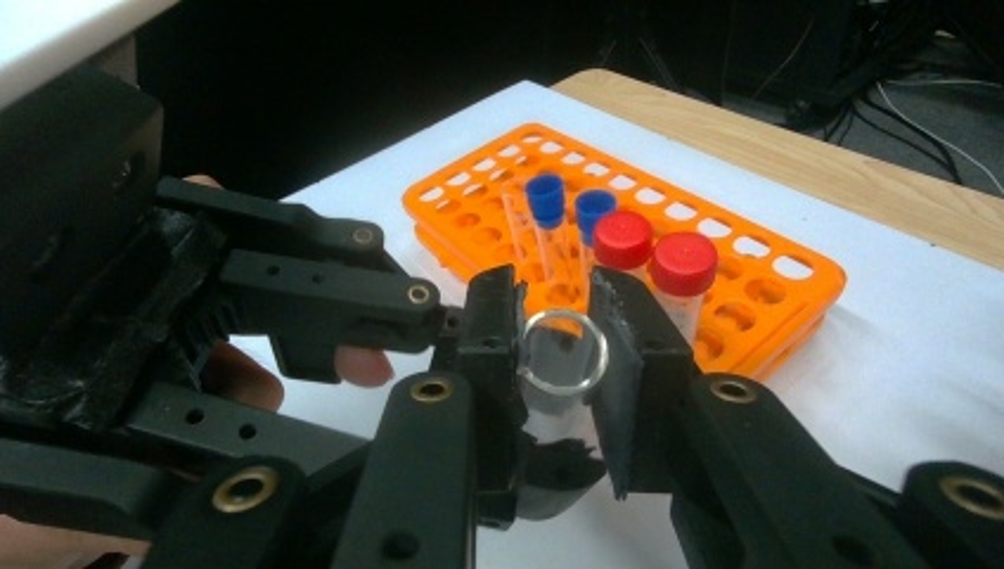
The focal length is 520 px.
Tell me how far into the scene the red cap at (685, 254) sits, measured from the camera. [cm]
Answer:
16.5
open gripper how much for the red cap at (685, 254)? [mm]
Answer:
20
